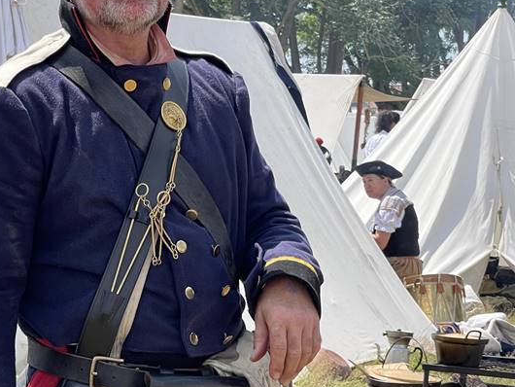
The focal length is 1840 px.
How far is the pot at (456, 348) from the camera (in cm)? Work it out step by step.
Edges: (434, 346), (484, 348)
Physical size ≈ 22.7 cm
Size in the image = √((484 − 434)² + (348 − 346)²) = 50 px
Distance = focal length × physical size / size in the image = 1840 × 22.7 / 50 = 835.4 cm
